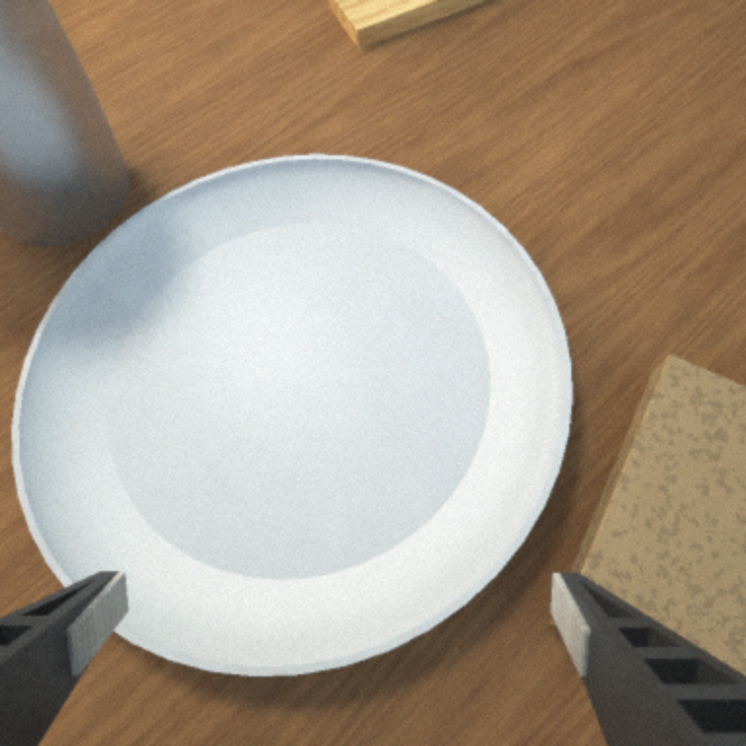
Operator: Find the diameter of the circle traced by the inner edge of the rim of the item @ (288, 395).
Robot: 16.0 centimetres
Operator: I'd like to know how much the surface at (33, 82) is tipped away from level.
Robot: 86 deg
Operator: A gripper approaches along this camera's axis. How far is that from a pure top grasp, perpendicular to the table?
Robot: 24 deg
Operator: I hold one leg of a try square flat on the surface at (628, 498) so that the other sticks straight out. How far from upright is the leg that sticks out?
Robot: 0 deg
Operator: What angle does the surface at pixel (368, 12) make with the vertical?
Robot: 89 deg
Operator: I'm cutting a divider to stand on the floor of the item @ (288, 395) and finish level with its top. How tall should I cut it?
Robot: 1.0 centimetres
